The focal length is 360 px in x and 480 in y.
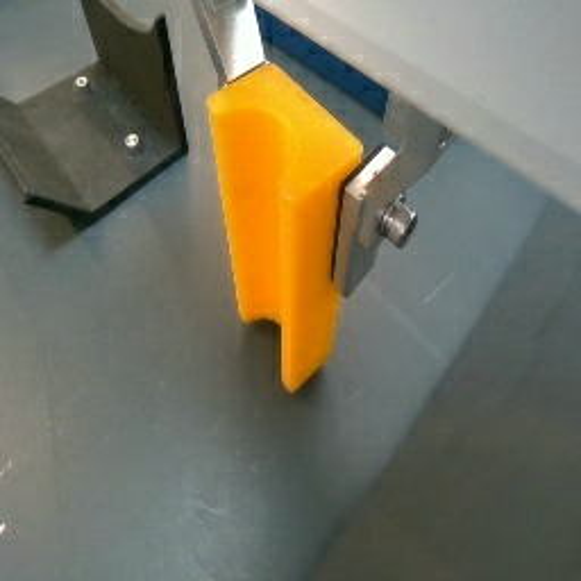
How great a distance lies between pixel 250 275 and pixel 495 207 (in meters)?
0.188

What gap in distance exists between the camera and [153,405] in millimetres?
183

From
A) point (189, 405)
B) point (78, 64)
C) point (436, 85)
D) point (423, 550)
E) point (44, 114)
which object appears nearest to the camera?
point (436, 85)

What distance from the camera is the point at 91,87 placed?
0.285m

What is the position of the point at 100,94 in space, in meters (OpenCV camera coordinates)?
(-0.147, -0.118, 0.282)

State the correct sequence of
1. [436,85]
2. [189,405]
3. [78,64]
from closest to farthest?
[436,85]
[189,405]
[78,64]

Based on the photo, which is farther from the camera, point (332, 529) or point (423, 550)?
point (332, 529)

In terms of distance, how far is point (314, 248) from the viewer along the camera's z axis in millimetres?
121

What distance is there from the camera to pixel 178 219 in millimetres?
237

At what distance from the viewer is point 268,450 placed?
0.573 feet

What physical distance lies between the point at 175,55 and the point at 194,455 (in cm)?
27.1

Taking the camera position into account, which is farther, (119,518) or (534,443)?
(119,518)

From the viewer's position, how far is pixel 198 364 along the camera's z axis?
0.193m

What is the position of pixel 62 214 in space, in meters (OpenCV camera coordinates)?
(-0.149, -0.038, 0.236)

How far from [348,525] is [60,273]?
0.645 feet

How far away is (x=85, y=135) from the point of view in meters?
0.261

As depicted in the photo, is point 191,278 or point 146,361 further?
point 191,278

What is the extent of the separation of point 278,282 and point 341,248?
2.20 inches

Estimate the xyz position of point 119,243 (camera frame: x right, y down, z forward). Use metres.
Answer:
(-0.106, -0.022, 0.227)

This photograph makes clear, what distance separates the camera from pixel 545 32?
0.055 metres

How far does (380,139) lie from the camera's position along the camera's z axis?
0.908ft

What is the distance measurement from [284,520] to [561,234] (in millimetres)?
202
